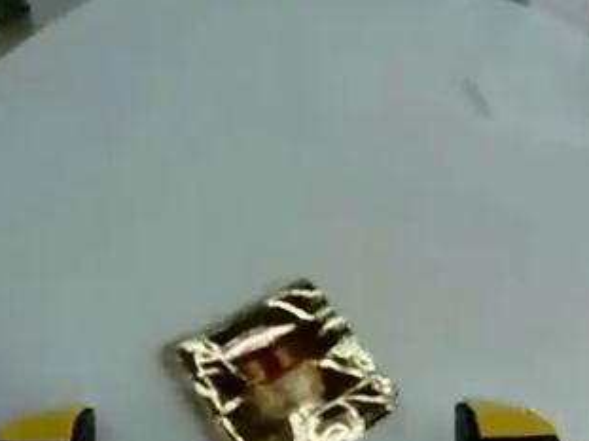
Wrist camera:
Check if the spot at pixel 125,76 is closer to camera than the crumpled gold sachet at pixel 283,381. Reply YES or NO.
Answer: NO
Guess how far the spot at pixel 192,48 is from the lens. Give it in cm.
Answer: 31 centimetres
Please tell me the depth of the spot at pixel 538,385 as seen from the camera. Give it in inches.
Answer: 5 inches
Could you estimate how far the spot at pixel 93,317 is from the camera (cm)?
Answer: 14 centimetres
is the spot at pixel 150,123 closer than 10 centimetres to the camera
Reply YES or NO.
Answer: NO
